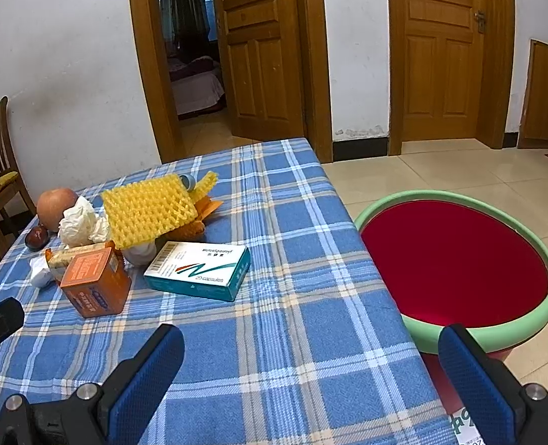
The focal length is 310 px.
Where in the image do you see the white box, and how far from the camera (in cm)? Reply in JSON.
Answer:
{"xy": [198, 270], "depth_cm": 25.6}

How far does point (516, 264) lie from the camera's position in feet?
0.987

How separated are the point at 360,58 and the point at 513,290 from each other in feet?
4.993

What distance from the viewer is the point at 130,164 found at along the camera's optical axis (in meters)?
1.671

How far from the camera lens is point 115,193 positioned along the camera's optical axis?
0.249 metres

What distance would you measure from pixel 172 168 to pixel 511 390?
537 millimetres

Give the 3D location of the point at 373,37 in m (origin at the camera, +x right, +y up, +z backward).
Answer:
(0.506, 1.010, -1.390)

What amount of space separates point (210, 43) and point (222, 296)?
4.195 meters

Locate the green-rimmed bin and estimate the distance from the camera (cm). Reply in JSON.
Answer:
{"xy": [455, 261], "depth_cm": 39.2}

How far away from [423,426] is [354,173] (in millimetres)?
1597

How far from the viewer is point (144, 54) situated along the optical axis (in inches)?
52.59

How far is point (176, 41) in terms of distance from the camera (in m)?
3.499

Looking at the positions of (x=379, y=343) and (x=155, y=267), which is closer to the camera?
(x=379, y=343)

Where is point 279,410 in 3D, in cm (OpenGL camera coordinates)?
(0.0, -11.4, -16.4)

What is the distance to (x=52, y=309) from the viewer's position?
0.264m

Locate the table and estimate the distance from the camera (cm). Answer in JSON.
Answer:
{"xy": [289, 392], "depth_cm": 17.4}

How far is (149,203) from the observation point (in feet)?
0.862

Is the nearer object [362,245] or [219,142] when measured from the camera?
[362,245]

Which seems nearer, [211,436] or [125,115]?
[211,436]

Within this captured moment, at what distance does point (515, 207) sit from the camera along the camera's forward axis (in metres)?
1.193
